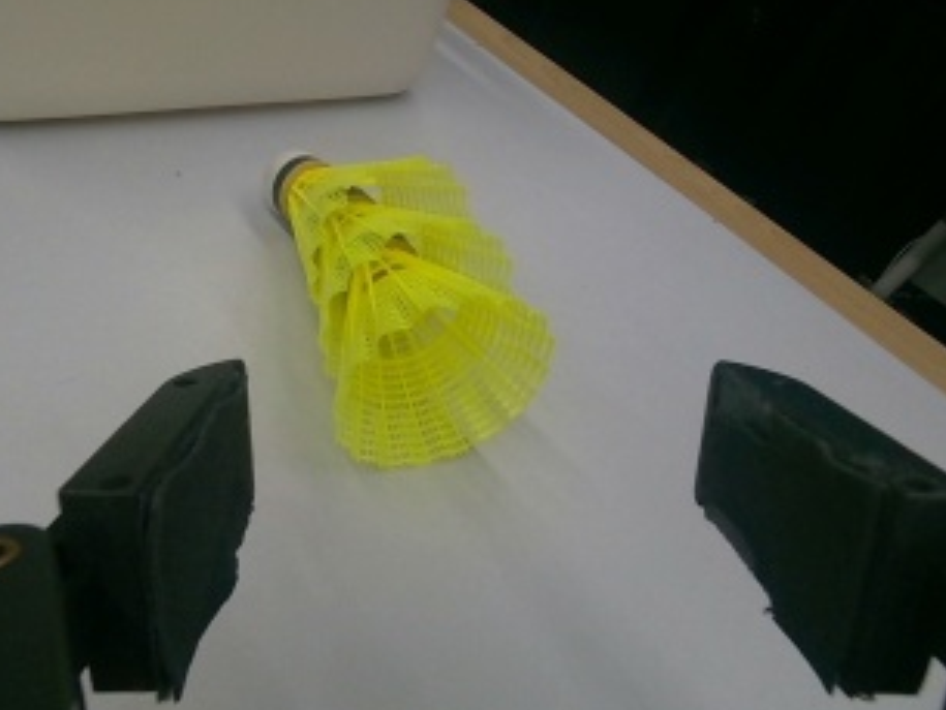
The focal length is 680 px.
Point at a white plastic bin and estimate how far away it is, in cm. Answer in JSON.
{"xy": [1, 54], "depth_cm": 23.4}
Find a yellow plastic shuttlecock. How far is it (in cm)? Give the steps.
Position in the image: (435, 345)
Edge pixels: (382, 161), (462, 451)
Size in the image = sqrt((462 - 382)**2 + (451 - 161)**2) = 301 px
Physical size ~ 9.6 cm
Depth = focal length * physical size / size in the image = 680 * 9.6 / 301 = 21.7 cm
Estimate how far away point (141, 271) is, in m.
0.227
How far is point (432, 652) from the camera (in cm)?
16.8
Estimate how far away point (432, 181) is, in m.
0.217
